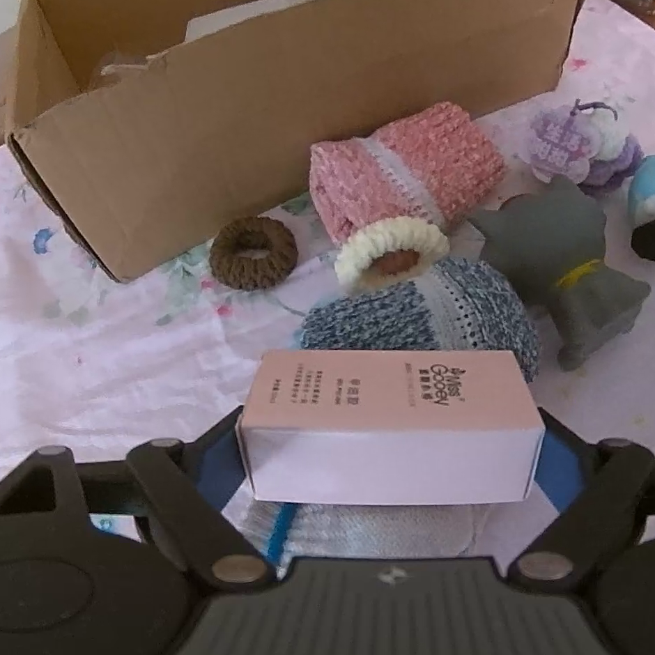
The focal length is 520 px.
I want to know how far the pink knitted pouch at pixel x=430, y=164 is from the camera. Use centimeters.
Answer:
~22.3 cm
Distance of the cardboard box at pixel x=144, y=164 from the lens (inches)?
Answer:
~7.5 in
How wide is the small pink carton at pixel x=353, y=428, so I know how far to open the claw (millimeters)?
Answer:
~45 mm
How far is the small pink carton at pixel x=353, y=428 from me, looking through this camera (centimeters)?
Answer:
~12.8 cm
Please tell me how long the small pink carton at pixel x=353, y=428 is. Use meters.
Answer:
~0.080 m
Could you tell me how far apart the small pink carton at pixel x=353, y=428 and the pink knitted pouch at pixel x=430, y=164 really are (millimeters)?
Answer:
~134 mm
